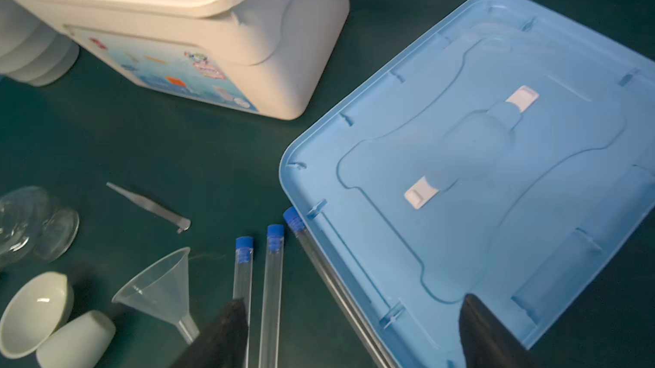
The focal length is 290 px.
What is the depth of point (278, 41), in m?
0.246
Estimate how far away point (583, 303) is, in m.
0.214
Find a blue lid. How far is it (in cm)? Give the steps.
Location: (513, 222)
Edges: (341, 310), (625, 46)
Apparent size = √((625 − 341)² + (310 − 46)²) = 388 px
Physical size ≈ 35.4 cm
Depth = focal length × physical size / apparent size = 290 × 35.4 / 388 = 26.5 cm
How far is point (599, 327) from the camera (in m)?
0.206
